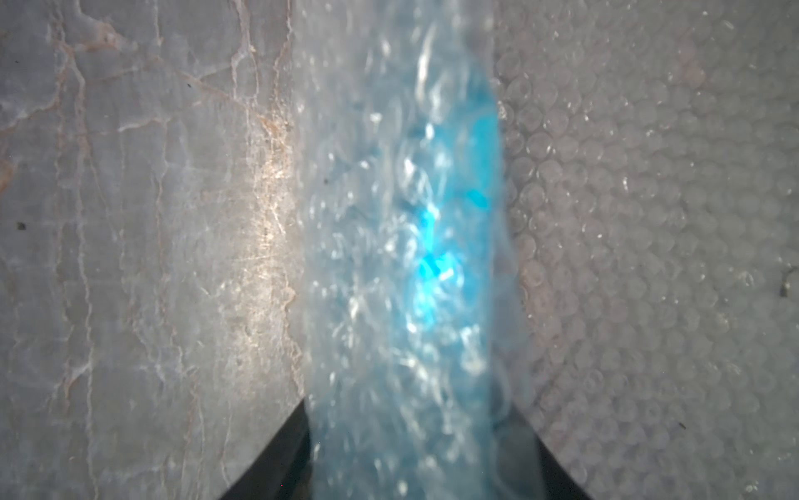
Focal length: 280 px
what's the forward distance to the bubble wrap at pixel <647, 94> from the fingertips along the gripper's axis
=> Approximately 0.072 m.
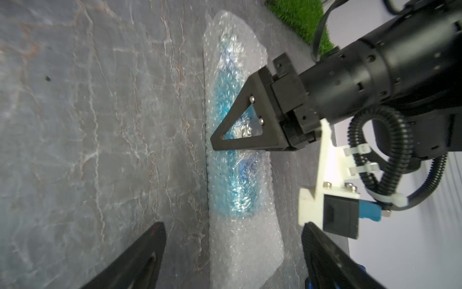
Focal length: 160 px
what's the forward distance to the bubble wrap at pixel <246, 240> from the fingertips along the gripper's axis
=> Approximately 0.049 m.
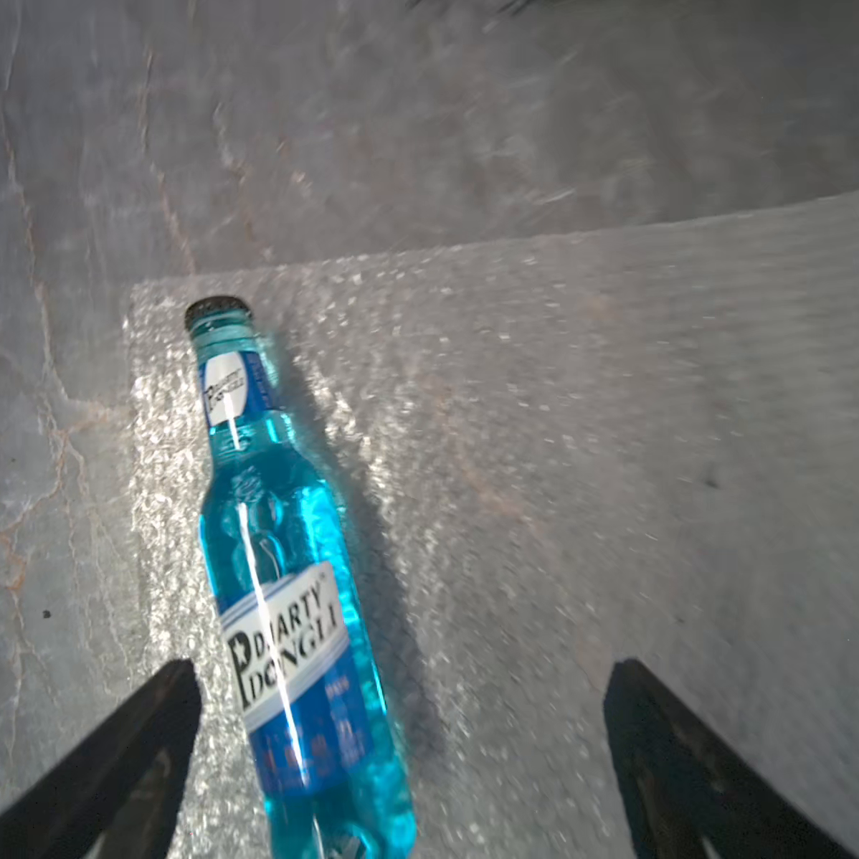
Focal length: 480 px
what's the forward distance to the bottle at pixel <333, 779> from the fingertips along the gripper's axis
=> Approximately 0.031 m.
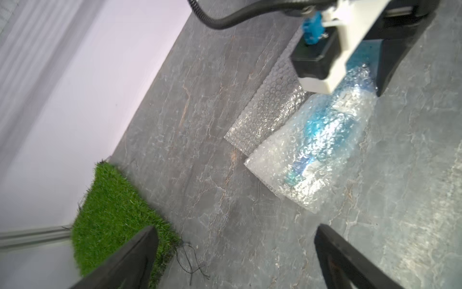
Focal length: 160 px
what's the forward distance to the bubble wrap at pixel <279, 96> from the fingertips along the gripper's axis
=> Approximately 0.236 m.
